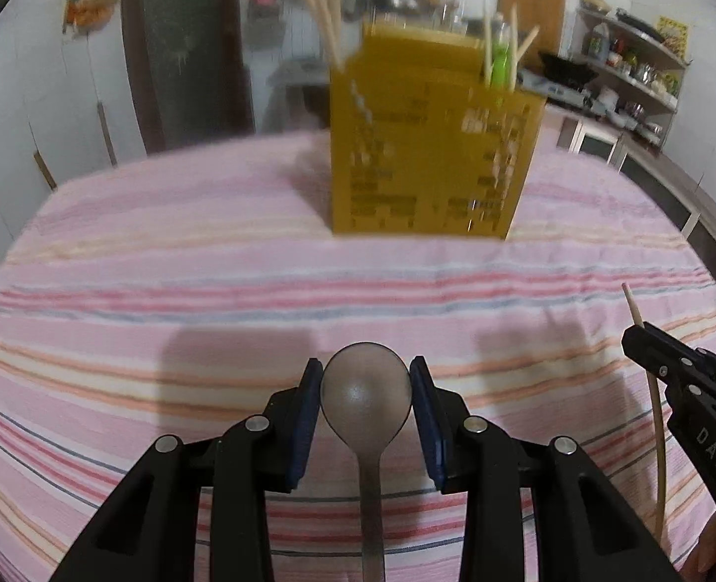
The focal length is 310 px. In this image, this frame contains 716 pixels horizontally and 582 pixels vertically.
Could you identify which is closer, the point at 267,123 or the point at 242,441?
the point at 242,441

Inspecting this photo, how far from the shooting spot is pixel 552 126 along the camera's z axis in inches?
37.51

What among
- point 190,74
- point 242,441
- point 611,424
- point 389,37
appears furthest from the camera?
point 190,74

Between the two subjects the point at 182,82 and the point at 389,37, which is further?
the point at 182,82

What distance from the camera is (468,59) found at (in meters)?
0.195

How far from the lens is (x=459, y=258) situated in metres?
0.220

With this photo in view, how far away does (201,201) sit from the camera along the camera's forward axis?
0.264 meters

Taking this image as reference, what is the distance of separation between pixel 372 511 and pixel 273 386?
89 millimetres

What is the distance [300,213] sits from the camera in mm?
253

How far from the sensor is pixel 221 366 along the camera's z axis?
0.160 metres

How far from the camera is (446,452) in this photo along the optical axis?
0.069m

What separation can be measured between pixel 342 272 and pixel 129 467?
185 mm

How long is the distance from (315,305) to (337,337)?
0.089 feet

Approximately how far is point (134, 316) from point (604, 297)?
36.9cm

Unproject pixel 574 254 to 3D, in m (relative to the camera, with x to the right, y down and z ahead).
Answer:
(0.198, -0.034, 0.231)

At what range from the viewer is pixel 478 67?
199mm

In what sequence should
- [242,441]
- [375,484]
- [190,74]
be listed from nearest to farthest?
1. [242,441]
2. [375,484]
3. [190,74]

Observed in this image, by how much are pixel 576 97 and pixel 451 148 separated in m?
1.295

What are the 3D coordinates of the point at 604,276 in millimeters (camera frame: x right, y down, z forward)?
(225, -13, 214)

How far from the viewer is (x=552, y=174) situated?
13.18 inches

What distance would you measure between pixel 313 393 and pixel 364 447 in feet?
0.087

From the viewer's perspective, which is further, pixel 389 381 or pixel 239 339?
pixel 239 339

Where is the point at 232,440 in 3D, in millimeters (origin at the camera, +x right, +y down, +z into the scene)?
(-33, 39, 68)
